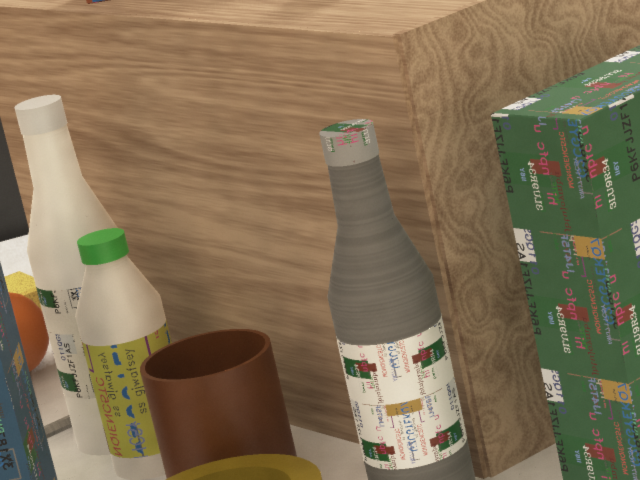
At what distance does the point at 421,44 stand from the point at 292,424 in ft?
1.05

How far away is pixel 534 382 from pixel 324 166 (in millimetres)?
177

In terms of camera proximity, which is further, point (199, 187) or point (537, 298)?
point (199, 187)

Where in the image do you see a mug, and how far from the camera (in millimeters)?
[216,401], 1472 millimeters

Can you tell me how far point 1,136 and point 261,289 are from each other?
62.7cm

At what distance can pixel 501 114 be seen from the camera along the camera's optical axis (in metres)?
1.36

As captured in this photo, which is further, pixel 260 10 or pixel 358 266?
pixel 260 10

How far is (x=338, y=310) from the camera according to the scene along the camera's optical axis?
1398mm

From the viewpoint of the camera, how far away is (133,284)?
5.133 ft

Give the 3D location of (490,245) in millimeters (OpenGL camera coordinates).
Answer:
(98, -3, -1457)

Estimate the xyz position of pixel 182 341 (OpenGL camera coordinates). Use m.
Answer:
(-0.083, -0.061, -1.537)

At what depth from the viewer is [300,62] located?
1.48 meters

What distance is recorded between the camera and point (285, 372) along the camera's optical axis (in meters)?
1.61

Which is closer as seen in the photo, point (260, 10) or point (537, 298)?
point (537, 298)

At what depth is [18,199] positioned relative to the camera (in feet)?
7.16

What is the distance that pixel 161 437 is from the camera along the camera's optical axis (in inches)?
59.01

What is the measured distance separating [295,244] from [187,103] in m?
0.12

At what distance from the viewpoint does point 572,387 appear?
1.39 metres
